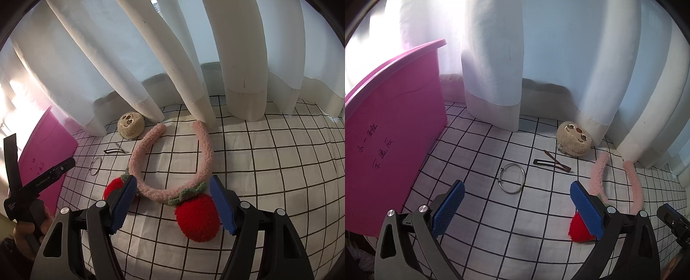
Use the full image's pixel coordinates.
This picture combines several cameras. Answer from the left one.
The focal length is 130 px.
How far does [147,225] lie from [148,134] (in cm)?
16.6

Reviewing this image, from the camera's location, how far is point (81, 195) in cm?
26.3

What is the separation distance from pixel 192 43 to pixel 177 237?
293 mm

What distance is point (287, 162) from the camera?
15.5 cm

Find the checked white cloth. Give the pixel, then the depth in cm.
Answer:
(269, 172), 16.1 cm

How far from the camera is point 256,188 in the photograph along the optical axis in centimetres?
15.8

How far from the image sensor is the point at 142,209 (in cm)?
19.8

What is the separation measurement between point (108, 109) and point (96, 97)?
0.184 ft

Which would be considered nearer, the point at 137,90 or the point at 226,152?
the point at 226,152

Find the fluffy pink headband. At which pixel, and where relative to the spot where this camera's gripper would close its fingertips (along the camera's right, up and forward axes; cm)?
(206, 154), offset (4.7, 2.4, 6.2)

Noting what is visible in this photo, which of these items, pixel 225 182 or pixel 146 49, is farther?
pixel 146 49

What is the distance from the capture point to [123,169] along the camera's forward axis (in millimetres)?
261

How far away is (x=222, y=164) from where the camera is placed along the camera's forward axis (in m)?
0.199

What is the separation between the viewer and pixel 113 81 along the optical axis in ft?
0.710

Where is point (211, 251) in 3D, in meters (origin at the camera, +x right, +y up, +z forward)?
(0.051, -0.140, 0.130)

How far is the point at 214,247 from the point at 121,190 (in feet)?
0.472

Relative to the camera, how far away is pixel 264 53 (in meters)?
0.125

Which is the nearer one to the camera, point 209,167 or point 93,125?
point 209,167

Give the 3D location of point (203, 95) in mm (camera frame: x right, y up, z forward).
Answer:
(48, 81, 197)
